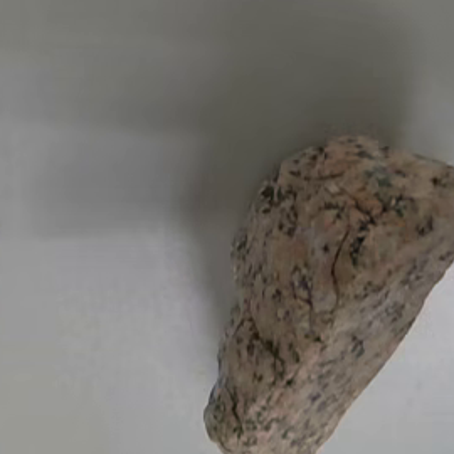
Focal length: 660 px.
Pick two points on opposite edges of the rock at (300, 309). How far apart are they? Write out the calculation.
True size: about 4.7 cm
Edges: (214, 440), (404, 153)
Size in the image = sqrt((404 - 214)^2 + (440 - 153)^2) = 344 px
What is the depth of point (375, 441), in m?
0.14
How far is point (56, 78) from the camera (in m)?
0.11
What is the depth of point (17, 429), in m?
0.13
